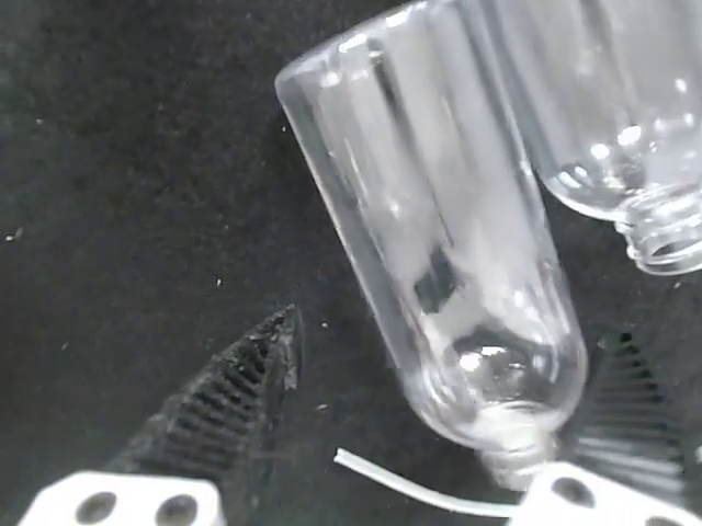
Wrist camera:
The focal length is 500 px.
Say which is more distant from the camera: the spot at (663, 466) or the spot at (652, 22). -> the spot at (652, 22)
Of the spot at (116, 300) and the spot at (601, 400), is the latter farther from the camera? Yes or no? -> no
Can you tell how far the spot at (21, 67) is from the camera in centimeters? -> 12.0 centimetres
